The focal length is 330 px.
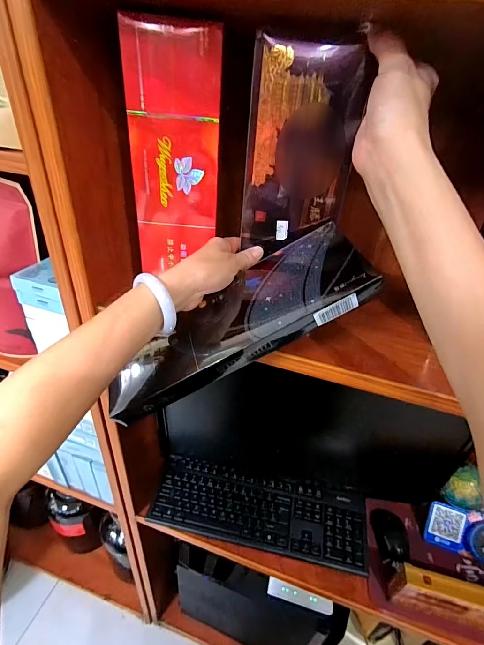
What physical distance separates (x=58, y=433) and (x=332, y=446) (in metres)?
0.632

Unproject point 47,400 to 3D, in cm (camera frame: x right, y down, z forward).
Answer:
(-14.0, 5.6, 23.4)

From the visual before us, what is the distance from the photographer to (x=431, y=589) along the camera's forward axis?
53.4 cm

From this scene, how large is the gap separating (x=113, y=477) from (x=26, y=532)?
92.2cm

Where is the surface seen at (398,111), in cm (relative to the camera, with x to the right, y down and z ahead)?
(11.0, -14.8, 22.9)

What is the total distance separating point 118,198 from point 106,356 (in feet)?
0.731

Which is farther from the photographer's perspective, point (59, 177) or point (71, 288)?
point (71, 288)

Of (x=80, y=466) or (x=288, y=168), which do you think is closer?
(x=288, y=168)

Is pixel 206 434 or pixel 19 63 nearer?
pixel 19 63

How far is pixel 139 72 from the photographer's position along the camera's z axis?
0.292 m

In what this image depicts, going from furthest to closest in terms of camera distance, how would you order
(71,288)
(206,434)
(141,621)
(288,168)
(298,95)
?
(141,621) → (206,434) → (71,288) → (288,168) → (298,95)

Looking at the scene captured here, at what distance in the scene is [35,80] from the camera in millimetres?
274

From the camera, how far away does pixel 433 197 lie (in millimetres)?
228

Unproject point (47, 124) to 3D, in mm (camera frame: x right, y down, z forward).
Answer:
(-174, -177, 291)

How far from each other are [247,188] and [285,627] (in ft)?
3.952

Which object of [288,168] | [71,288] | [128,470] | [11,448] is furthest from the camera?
[128,470]

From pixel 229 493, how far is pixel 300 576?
0.195 metres

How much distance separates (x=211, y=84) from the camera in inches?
11.77

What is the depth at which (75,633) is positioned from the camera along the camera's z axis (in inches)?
38.80

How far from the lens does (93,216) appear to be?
1.202 ft

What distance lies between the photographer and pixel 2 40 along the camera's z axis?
26.4 cm

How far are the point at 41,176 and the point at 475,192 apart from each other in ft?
1.439

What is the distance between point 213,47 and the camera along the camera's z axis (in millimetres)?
283
